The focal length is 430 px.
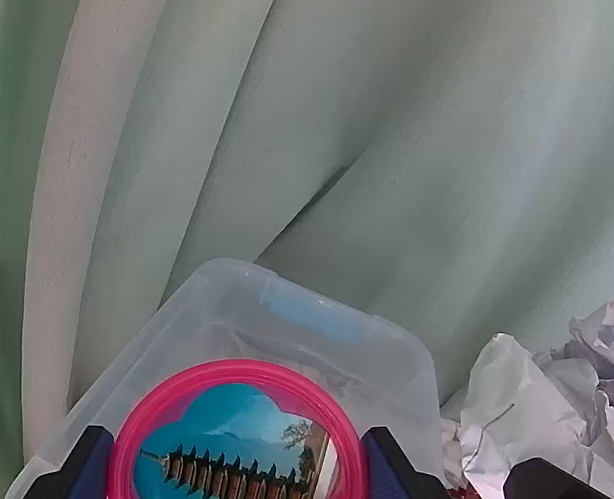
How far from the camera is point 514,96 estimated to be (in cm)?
32.8

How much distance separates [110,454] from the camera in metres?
0.099

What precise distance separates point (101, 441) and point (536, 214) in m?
0.409

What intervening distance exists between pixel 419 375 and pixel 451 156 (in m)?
0.191

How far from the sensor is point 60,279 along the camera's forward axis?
0.222 meters

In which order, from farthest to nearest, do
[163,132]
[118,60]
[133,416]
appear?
[163,132] > [118,60] > [133,416]

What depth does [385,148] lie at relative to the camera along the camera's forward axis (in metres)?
0.381

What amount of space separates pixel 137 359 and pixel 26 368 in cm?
10.5

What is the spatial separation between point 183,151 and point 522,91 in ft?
0.956

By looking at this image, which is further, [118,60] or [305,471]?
[118,60]

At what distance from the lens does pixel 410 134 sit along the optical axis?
0.365m

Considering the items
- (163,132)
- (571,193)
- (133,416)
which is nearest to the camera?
(133,416)

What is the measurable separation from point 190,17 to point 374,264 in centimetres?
28.9

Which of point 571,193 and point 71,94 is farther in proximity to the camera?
point 571,193

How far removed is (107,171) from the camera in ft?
0.699

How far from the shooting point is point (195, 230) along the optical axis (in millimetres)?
395

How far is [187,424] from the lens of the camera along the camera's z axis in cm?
10.9

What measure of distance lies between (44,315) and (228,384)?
0.178 meters

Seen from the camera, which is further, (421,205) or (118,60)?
(421,205)

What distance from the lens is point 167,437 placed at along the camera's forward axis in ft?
0.347

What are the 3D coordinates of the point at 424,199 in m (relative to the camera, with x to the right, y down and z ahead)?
(0.110, -0.048, 0.386)

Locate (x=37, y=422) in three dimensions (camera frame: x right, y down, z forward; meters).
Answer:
(-0.215, 0.134, 0.272)

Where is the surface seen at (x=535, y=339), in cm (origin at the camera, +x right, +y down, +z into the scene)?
(26.2, 8.8, 42.4)
